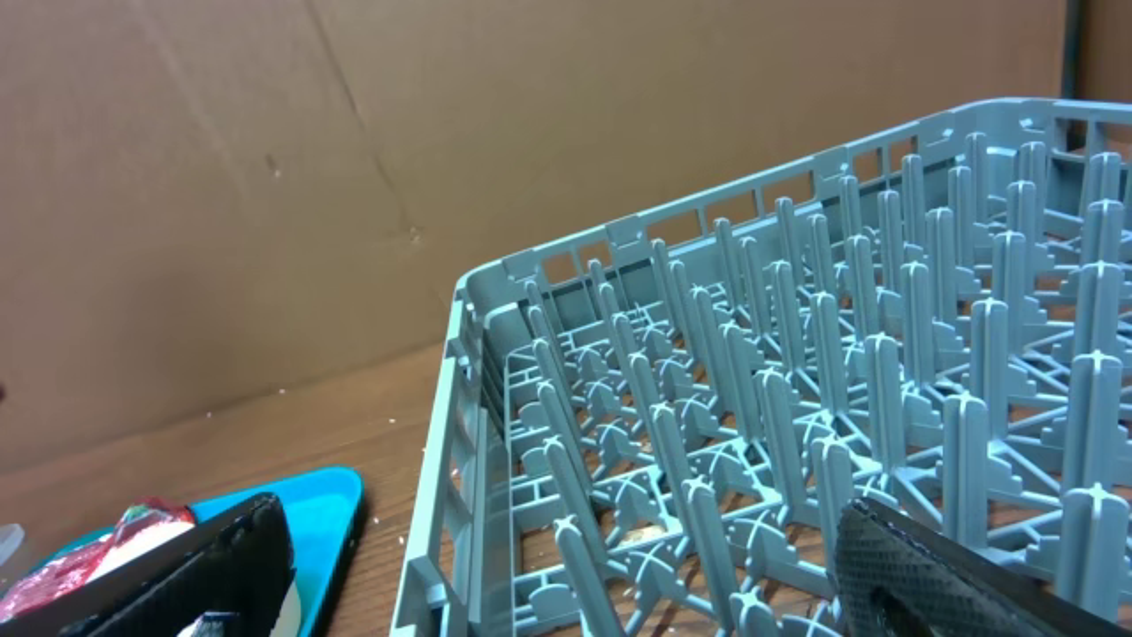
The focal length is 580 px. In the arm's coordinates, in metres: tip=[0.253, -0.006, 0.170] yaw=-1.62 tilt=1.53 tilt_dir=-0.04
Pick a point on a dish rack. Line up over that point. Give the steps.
Dish rack: pixel (871, 298)
Spot straight below the gripper: below the picture
Offset right in the picture ≈ 0.167 m
Offset up in the picture ≈ 0.272 m
Picture right, in the arm's axes = (cos(yaw), sin(yaw)) = (cos(-1.62), sin(-1.62)) = (-0.049, -0.999)
Picture up, in the arm's axes = (-sin(yaw), cos(yaw)) = (0.999, -0.049)
Move = offset right × picture right + offset up × picture up = 0.167 × (-0.049, -0.999) + 0.272 × (0.999, -0.049) = (0.264, -0.180) m
Goal = tip + move = (0.253, -0.006) + (0.264, -0.180) = (0.517, -0.186) m
Distance to move = √(0.264² + (-0.180)²) = 0.320 m
Lined up before the move (within 0.02 m)? 0.320 ≥ 0.02, so no
